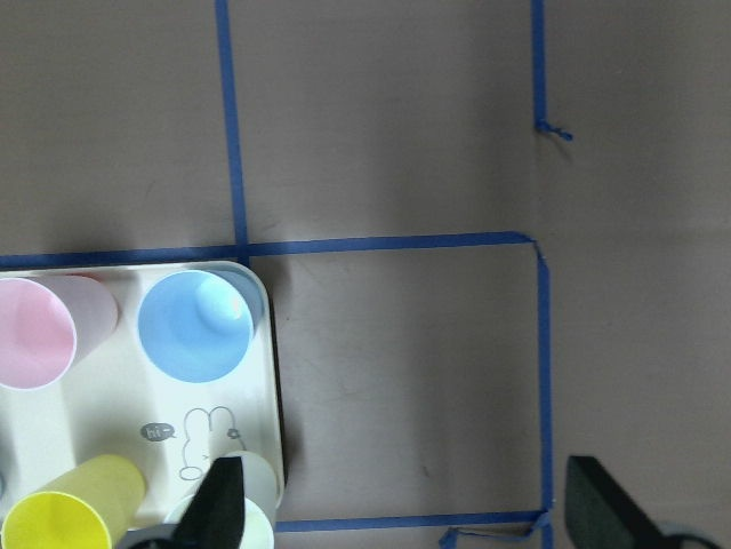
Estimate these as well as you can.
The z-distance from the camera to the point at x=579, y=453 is 44.6 centimetres.
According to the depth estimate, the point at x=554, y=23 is 40.2 centimetres from the camera.
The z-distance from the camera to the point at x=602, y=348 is 43.4 centimetres.
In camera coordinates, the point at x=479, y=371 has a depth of 43.6 centimetres.
